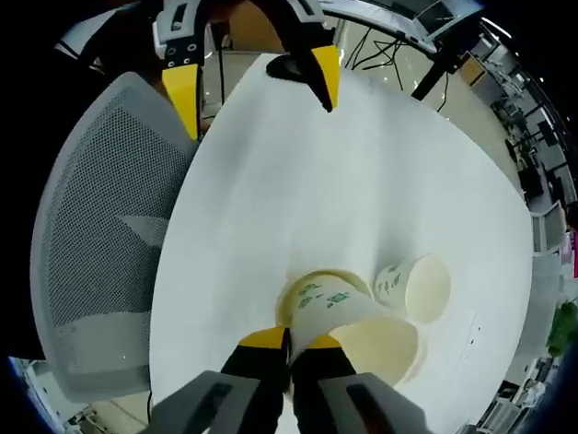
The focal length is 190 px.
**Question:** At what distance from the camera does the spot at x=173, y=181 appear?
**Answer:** 267 mm

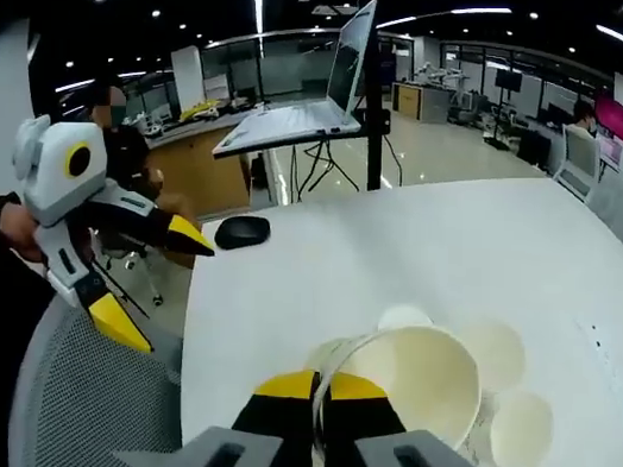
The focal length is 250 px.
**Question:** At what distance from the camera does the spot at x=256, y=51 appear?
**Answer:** 4284 mm

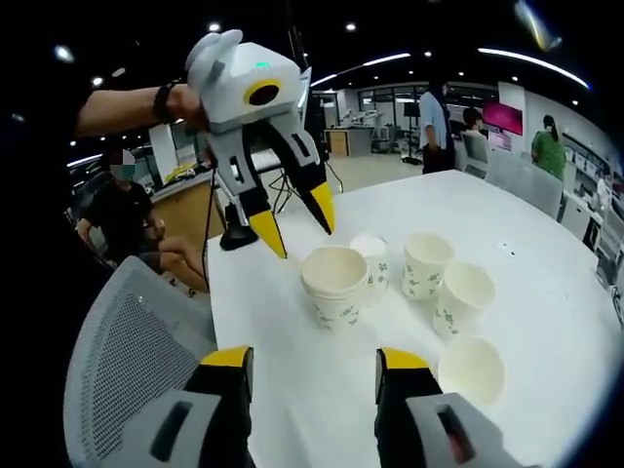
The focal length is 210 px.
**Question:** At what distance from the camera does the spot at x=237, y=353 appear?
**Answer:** 93 mm

